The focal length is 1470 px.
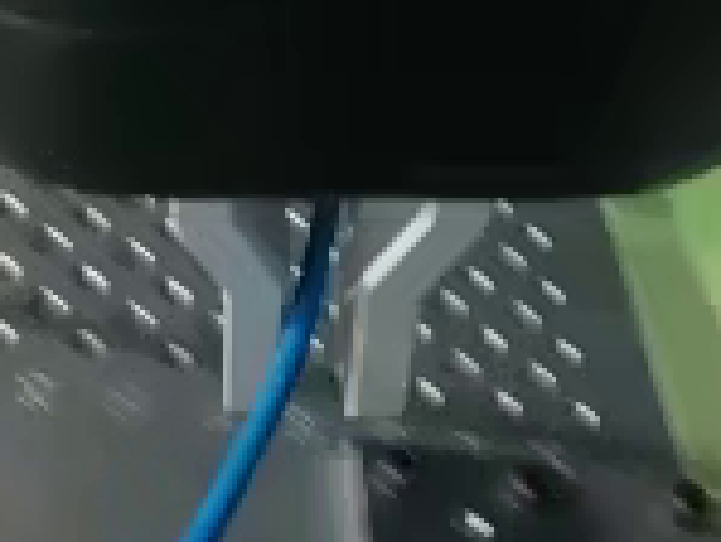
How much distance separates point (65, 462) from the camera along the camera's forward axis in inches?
11.52

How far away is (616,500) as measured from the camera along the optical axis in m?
0.339

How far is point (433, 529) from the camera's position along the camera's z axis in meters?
0.308

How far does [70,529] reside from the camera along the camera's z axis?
282mm

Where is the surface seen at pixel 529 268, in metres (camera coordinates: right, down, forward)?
(0.043, -0.001, 0.386)

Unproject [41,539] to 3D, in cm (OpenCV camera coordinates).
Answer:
(-6.1, 5.2, 27.8)

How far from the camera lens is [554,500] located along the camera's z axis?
32.5 centimetres

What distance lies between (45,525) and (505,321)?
0.445ft

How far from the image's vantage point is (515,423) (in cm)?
34.5

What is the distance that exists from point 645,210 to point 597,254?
0.029m

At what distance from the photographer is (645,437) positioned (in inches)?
14.07

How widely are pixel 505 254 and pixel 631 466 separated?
6.8 centimetres

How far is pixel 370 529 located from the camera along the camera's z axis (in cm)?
30.2

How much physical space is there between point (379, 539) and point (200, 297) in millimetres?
74

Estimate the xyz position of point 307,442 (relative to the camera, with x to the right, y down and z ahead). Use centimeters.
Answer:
(-1.2, 3.7, 31.9)

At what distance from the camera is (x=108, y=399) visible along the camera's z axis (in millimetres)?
308
